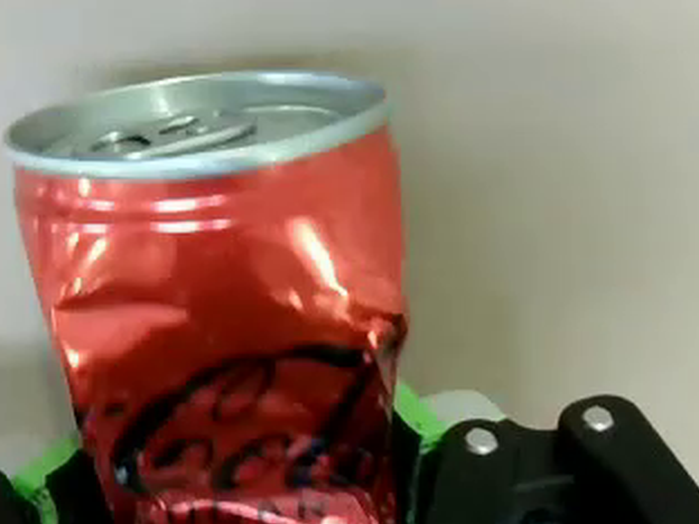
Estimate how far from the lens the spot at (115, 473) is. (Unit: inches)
4.2 inches
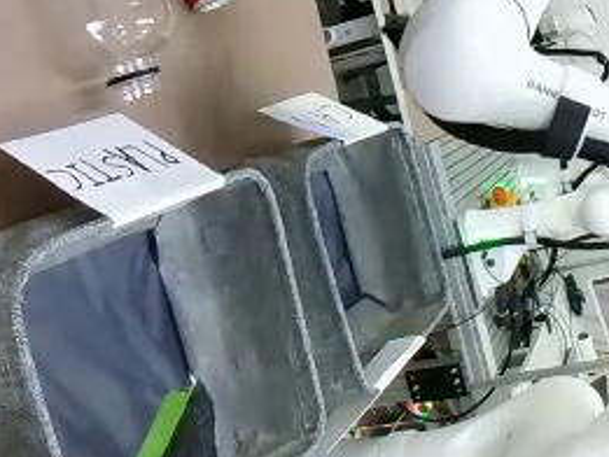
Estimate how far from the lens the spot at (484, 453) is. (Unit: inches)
32.3 inches
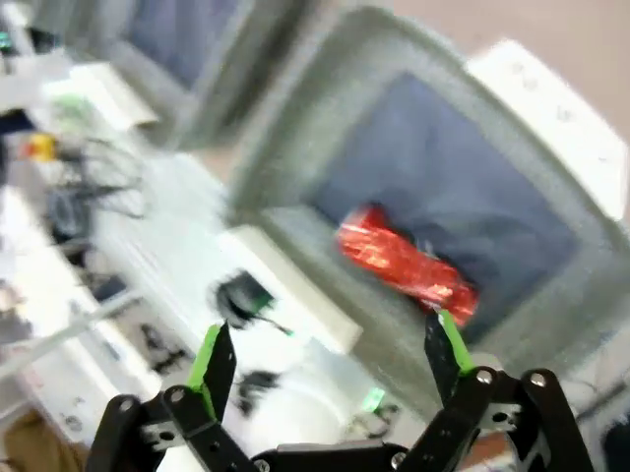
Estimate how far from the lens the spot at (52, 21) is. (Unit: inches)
13.5 inches
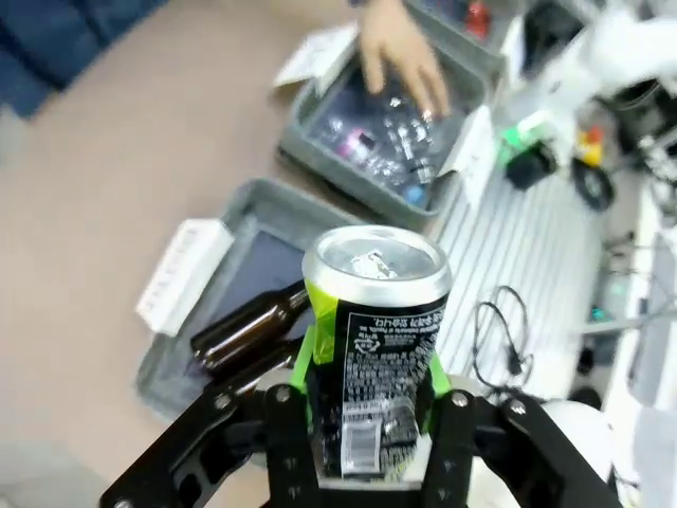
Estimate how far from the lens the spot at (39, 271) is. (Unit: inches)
14.8 inches
